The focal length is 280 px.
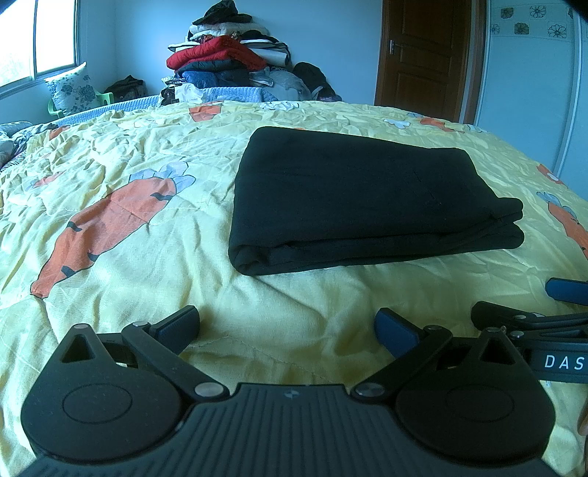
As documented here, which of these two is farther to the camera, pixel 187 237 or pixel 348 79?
pixel 348 79

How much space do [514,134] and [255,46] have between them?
1826 mm

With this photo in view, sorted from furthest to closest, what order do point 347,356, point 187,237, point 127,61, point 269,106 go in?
point 127,61
point 269,106
point 187,237
point 347,356

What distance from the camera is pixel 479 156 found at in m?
0.409

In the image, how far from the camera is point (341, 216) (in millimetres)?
185

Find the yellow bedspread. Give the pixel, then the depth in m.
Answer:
(121, 279), 0.162 m

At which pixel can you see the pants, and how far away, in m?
[364,198], 0.211 m

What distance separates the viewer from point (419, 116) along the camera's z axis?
62.1 cm

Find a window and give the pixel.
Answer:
[37,37]

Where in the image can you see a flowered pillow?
(74, 88)

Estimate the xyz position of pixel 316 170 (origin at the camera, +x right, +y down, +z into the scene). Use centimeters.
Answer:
(2.0, -7.0, 24.6)

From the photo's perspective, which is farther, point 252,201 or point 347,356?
point 252,201

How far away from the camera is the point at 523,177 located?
0.355 m

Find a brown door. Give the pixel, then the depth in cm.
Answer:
(426,55), 179.8 cm

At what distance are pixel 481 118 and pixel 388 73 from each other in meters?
1.197

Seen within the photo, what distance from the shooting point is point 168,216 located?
22.5cm

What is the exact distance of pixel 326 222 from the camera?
0.177 meters

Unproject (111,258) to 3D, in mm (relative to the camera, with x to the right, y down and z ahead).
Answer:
(-142, 10, 177)

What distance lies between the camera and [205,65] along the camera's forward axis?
1475mm

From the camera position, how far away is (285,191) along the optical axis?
216 mm

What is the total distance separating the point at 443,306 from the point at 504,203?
0.150 metres

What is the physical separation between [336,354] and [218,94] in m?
1.107
